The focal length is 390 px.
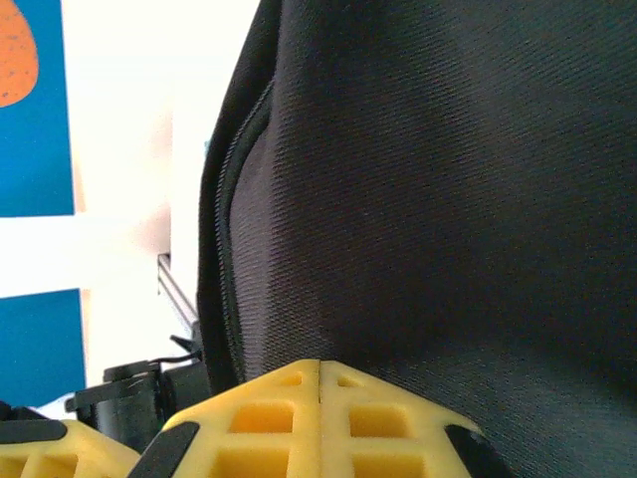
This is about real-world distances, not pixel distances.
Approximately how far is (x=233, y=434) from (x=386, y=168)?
0.214ft

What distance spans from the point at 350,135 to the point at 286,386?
0.192ft

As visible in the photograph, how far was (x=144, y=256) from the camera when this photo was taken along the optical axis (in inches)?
26.97

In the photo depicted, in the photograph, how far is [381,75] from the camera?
95mm

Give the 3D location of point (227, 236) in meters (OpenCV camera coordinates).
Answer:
(-0.027, 0.000, 0.118)

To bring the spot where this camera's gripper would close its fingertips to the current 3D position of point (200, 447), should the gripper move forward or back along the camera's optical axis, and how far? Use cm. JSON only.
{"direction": "back", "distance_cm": 3.7}

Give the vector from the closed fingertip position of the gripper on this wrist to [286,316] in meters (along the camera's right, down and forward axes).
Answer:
(-0.009, -0.014, 0.006)

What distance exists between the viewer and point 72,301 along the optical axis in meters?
0.636

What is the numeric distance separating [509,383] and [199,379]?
1.291 ft

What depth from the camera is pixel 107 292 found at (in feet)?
2.190

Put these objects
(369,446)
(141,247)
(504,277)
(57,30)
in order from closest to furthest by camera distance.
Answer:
(369,446) < (504,277) < (57,30) < (141,247)

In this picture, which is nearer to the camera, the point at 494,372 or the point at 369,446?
the point at 369,446

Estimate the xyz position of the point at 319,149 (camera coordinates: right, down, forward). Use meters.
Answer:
(0.001, -0.021, 0.095)

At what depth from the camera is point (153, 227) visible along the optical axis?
67.8 cm

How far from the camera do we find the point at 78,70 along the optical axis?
54.4 centimetres

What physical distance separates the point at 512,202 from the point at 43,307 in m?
0.719

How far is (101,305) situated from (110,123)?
1.001 ft

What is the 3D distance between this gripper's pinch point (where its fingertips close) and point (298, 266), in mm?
28

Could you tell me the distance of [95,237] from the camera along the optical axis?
24.66 inches

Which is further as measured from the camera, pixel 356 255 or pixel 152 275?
pixel 152 275

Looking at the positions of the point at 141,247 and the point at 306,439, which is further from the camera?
the point at 141,247

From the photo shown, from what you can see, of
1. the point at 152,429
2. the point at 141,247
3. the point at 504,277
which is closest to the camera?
the point at 504,277

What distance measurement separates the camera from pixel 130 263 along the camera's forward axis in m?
0.675

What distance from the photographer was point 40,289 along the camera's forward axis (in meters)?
0.602

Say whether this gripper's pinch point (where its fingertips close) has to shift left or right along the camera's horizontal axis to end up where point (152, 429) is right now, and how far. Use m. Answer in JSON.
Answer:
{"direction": "left", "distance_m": 0.160}

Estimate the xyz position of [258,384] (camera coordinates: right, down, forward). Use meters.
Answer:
(-0.011, 0.029, 0.077)

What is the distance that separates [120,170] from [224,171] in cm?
58.1
